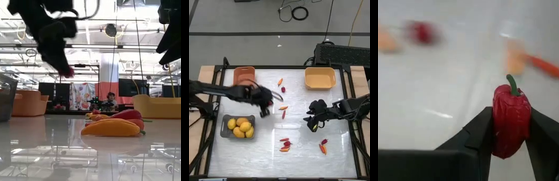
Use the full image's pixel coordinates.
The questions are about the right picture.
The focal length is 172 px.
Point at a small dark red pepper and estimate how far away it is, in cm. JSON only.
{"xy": [511, 117], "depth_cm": 8.6}
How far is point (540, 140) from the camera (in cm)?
7.6
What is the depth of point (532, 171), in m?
0.204
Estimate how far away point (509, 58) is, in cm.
23.4
